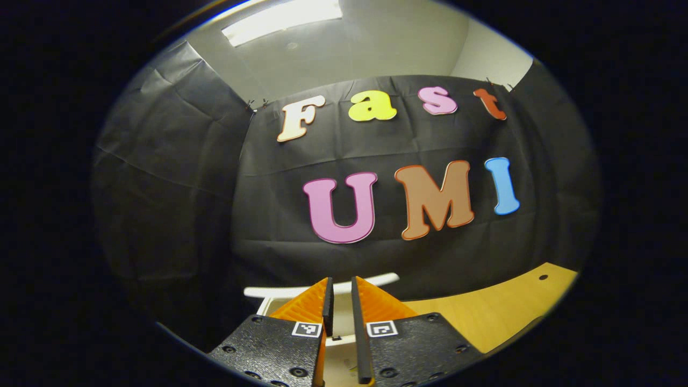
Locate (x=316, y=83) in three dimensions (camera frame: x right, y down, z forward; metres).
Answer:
(-0.330, -1.523, 1.591)

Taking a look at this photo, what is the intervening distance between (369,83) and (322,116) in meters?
0.363

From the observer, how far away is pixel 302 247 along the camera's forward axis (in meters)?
0.673

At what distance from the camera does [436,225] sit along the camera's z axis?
556mm

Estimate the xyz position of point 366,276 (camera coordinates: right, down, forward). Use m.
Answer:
(0.090, 0.370, 0.608)

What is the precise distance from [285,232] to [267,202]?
7.07 inches

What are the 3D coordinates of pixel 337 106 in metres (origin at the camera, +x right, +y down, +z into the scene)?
(-0.032, -0.520, 0.761)

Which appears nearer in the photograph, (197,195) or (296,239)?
(197,195)

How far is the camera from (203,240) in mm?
479

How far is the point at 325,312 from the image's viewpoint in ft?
0.259

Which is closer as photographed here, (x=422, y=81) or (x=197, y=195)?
(x=197, y=195)

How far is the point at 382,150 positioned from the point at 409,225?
1.147 ft

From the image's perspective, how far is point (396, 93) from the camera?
2.249ft

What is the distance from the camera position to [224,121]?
621 mm

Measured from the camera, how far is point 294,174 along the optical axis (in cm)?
74.2

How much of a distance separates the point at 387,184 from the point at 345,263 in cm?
39.1

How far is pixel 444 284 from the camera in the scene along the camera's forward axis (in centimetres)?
51.8

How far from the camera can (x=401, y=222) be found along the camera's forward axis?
23.26 inches

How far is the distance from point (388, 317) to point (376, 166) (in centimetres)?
61.7

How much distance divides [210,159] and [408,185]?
83.0cm

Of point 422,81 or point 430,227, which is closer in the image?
point 430,227
